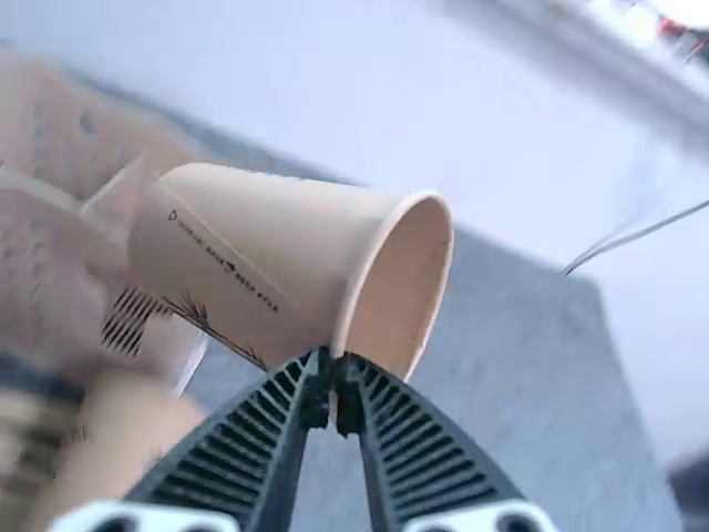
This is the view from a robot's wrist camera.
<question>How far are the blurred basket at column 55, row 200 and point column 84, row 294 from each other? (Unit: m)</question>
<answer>0.061 m</answer>
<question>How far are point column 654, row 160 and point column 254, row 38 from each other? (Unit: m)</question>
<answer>0.429 m</answer>
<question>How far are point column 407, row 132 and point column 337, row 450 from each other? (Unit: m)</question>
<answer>0.325 m</answer>
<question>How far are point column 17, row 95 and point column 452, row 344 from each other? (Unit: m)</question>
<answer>0.385 m</answer>
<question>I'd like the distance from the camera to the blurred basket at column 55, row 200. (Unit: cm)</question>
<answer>20.6 cm</answer>
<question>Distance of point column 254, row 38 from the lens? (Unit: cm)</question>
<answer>45.9 cm</answer>
